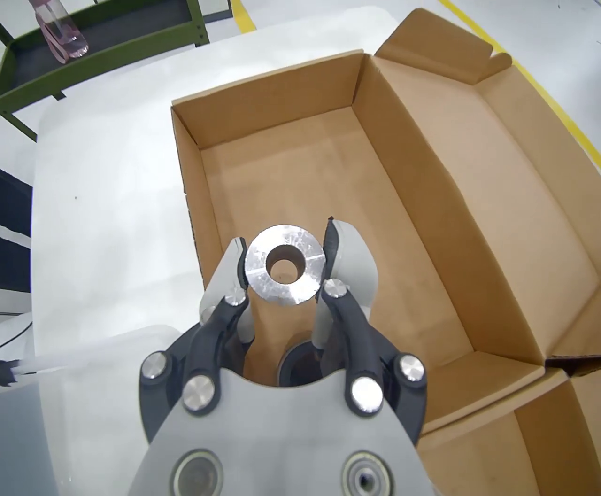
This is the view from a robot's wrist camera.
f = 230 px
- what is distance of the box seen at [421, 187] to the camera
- 8.2 inches
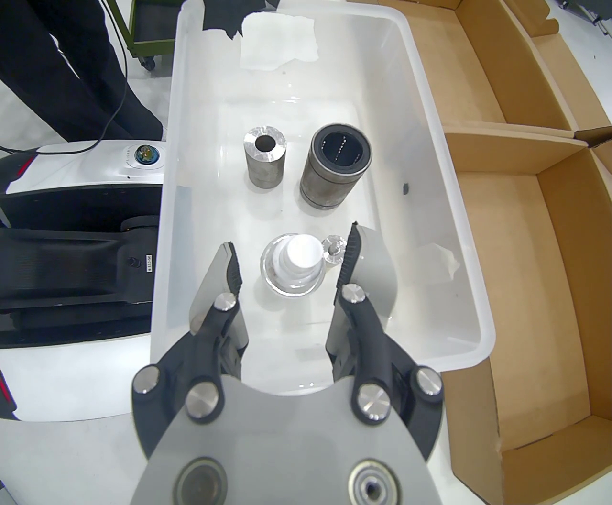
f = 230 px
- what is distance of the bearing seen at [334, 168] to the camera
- 7.1 inches
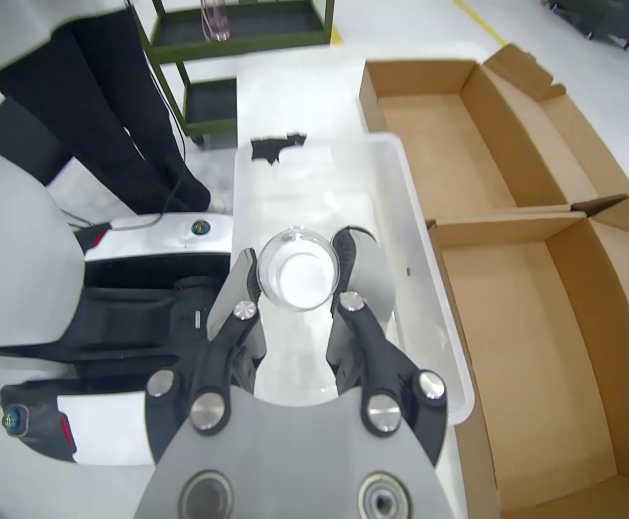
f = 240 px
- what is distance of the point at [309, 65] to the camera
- 19.6 inches
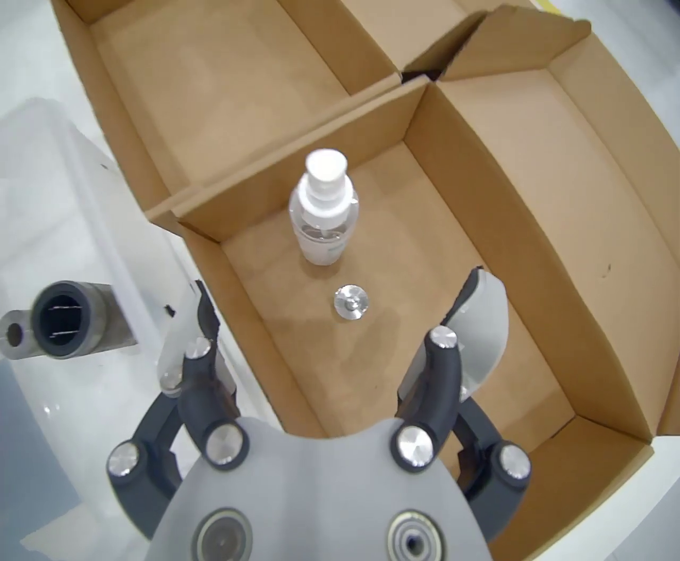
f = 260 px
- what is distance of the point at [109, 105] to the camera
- 8.1 inches
